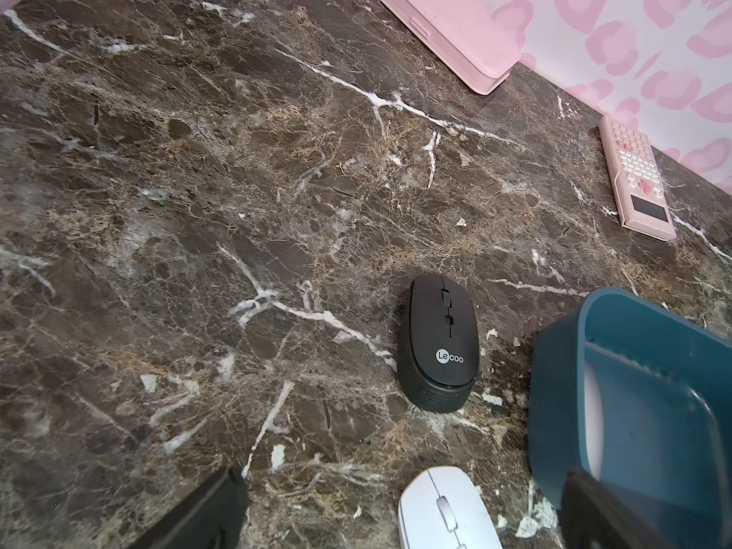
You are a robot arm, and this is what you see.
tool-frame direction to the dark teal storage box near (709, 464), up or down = down
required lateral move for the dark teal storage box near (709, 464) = right
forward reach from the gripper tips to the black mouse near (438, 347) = 12.4 cm
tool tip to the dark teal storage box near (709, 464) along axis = 14.8 cm
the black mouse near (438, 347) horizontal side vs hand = right
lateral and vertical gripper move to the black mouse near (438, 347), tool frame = 2.6 cm right / 4.3 cm down
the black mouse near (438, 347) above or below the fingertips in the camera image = above
